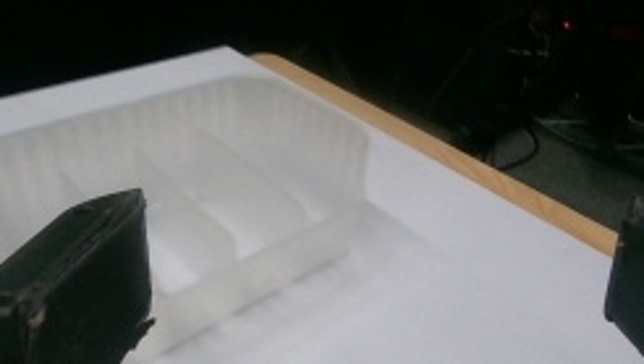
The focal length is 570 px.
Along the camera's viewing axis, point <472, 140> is 1.77 metres out.
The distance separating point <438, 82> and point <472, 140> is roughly 0.23 metres.
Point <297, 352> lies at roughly 0.34 metres from the camera.
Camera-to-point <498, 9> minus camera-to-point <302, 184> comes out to 1.05 metres.
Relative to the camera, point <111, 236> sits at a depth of 0.08 metres.
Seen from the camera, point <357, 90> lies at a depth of 1.76 metres.
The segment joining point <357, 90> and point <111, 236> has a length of 1.71 metres.
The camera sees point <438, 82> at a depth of 1.66 metres.
